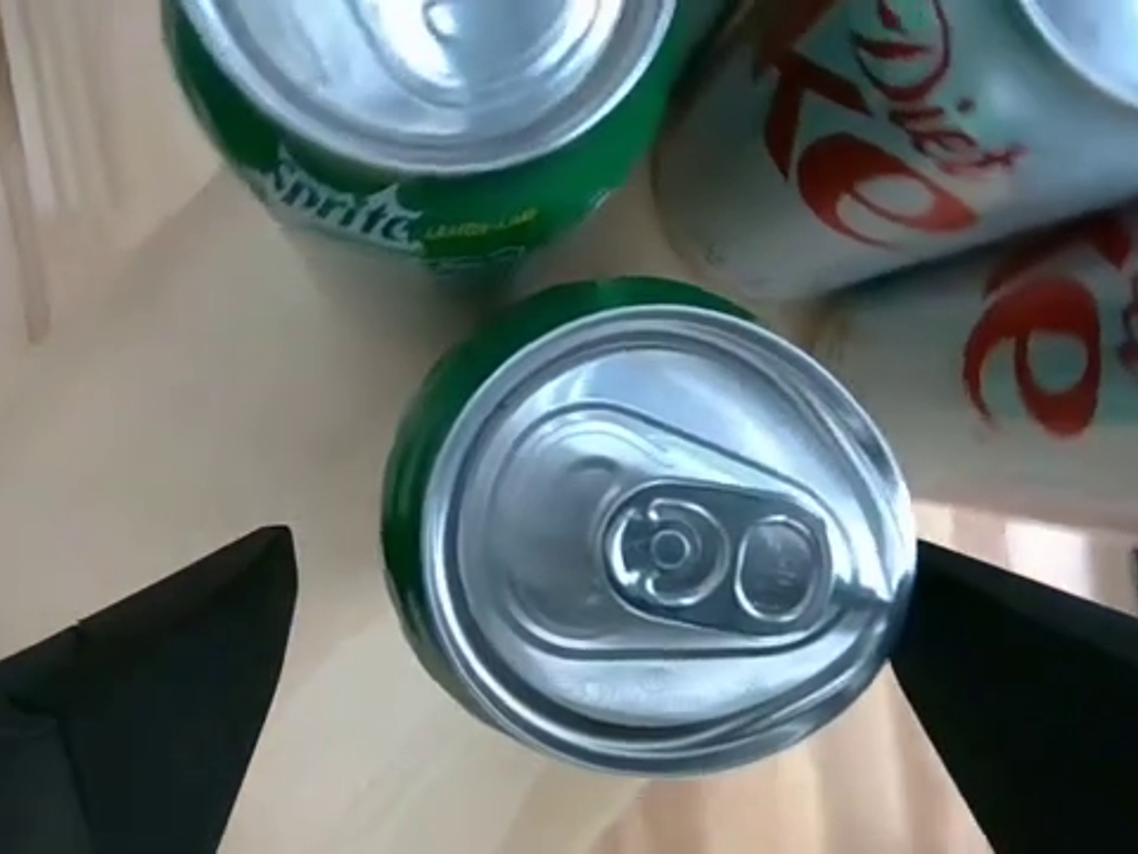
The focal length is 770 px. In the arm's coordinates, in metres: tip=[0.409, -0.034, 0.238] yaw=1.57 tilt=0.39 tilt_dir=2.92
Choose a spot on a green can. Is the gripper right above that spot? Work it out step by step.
Green can: at (650, 558)
Spot straight below the gripper: (601, 557)
Error right in the picture ≈ 0.002 m
Error up in the picture ≈ 0.004 m
Picture right, in the arm's axes = (cos(yaw), sin(yaw)) = (cos(1.57), sin(1.57)) = (0.001, 1.000)
Picture up, in the arm's axes = (-sin(yaw), cos(yaw)) = (-1.000, 0.001)
Move = error right × picture right + error up × picture up = 0.002 × (0.001, 1.000) + 0.004 × (-1.000, 0.001) = (-0.004, 0.002) m
New position = tip + move = (0.409, -0.034) + (-0.004, 0.002) = (0.405, -0.032) m
Length of the move = √((-0.004)² + 0.002²) = 0.004 m
Lined up (within 0.02 m)? 0.004 < 0.02, so yes
